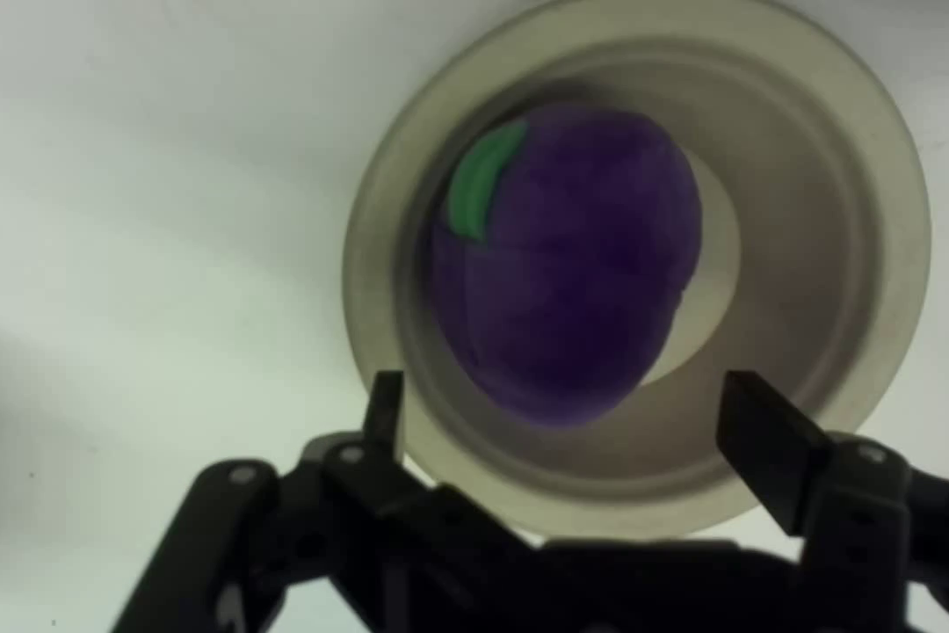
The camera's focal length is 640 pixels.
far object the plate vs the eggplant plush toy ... plate
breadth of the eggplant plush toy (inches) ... 2.7
